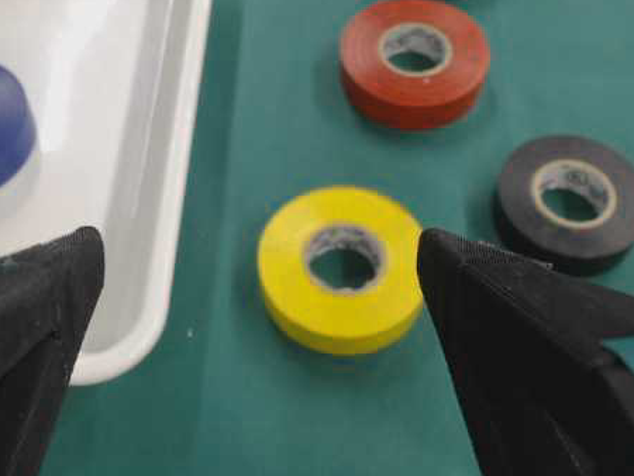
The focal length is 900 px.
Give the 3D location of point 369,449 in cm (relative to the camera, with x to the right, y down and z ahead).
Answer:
(2.1, 8.6, 36.8)

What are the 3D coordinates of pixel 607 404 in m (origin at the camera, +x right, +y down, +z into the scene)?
(0.031, 0.018, 0.098)

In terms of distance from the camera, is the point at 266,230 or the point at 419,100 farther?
the point at 419,100

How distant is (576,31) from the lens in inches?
19.52

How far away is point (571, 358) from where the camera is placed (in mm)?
106

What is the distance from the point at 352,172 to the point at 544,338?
1.083ft

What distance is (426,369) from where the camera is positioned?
1.272ft

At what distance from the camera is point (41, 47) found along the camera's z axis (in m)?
0.473

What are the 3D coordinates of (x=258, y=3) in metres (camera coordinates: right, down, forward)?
(-0.032, -0.131, 0.497)

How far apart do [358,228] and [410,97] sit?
8.1cm

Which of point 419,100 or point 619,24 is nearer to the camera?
point 419,100

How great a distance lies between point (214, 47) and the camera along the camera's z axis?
479mm

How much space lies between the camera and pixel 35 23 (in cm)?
48.3

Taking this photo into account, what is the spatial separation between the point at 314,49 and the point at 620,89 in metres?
0.160

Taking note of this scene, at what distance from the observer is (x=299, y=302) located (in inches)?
15.01

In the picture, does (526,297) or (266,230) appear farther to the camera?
(266,230)

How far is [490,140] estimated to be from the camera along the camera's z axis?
1.490 ft

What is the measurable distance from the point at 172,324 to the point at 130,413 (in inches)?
1.71

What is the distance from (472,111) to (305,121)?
0.086m

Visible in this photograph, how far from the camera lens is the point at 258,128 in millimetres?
451

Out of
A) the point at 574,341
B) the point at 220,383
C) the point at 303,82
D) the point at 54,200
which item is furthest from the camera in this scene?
the point at 303,82

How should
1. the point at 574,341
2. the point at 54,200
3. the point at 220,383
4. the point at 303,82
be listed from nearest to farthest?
1. the point at 574,341
2. the point at 220,383
3. the point at 54,200
4. the point at 303,82

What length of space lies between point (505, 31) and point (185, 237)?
8.39 inches
